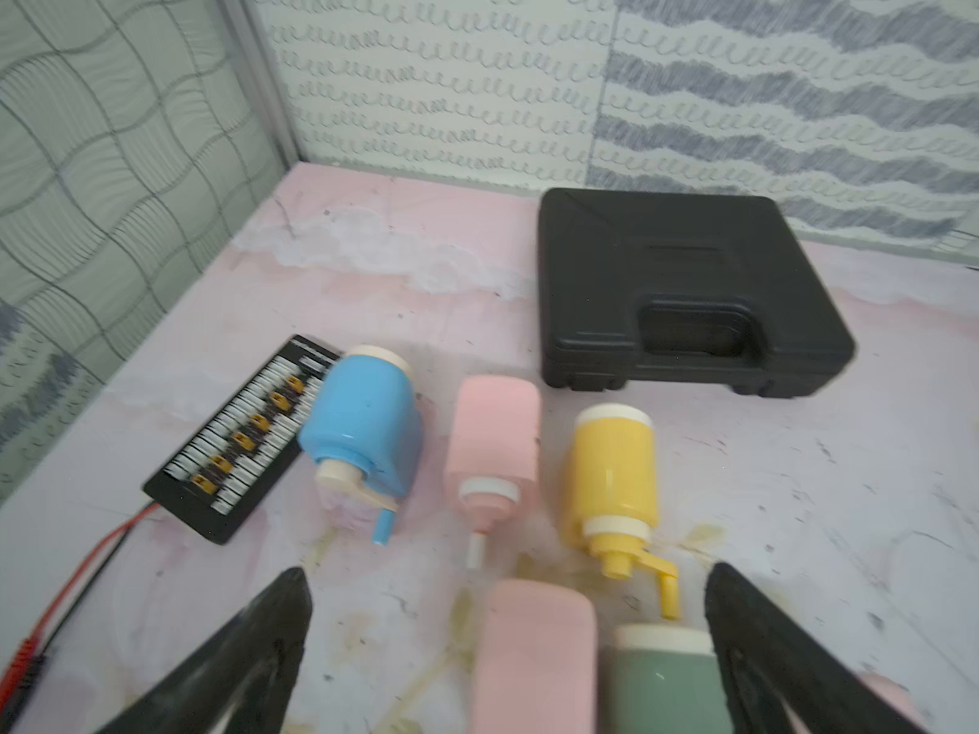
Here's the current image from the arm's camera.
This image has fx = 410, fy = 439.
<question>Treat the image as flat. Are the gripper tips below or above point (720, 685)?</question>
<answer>In the image, the gripper tips are above point (720, 685).</answer>
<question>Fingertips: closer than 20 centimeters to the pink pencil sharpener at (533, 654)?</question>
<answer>Yes.</answer>
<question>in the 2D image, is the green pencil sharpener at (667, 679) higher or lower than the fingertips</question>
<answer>In the 2D image, the green pencil sharpener at (667, 679) appears lower than the fingertips.</answer>
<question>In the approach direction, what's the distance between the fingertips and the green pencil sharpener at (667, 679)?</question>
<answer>The fingertips would draw even with the green pencil sharpener at (667, 679) after a forward move of 1.4 inches.</answer>
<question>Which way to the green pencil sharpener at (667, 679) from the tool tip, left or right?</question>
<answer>Measured against the claw, the green pencil sharpener at (667, 679) lies right.</answer>
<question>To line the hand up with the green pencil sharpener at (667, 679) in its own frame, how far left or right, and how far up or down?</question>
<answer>The alignment correction needed for the green pencil sharpener at (667, 679) in the gripper's frame is 2.6 inches right and 4.1 inches down.</answer>
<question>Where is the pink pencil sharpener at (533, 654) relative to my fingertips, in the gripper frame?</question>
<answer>In the end effector's own frame, reaching the pink pencil sharpener at (533, 654) takes a move of 0.4 inches right, 4.0 inches down and 1.7 inches forward.</answer>
